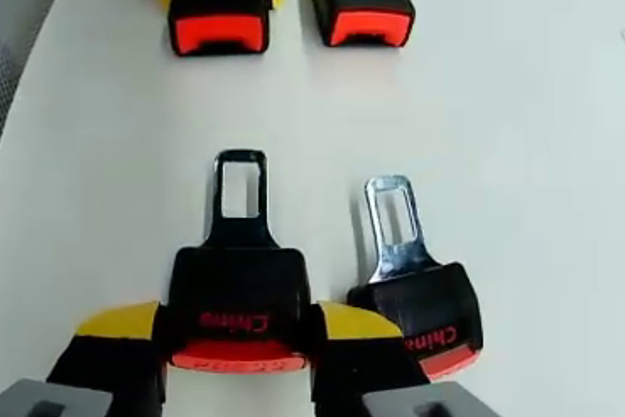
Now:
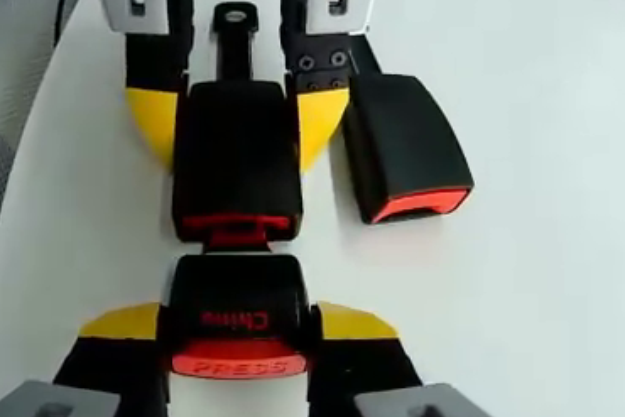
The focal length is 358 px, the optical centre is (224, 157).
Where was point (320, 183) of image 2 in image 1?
[287, 13]
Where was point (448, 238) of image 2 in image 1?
[406, 66]
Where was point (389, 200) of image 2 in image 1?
[338, 12]
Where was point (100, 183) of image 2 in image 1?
[113, 28]
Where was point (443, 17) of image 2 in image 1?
out of view
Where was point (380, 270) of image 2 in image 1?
[342, 80]
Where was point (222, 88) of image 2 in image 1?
out of view
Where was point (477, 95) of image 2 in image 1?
out of view
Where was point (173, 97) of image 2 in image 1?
out of view
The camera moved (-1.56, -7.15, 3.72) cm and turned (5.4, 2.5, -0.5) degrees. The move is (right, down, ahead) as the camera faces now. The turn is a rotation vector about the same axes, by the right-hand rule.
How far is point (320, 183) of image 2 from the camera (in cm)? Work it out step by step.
Match in image 1: (287, 13)
Lens distortion: too large to triangulate
Depth ≈ 16.2 cm
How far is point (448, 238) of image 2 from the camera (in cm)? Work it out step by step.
Match in image 1: (406, 66)
Lens distortion: too large to triangulate
Depth ≈ 14.5 cm
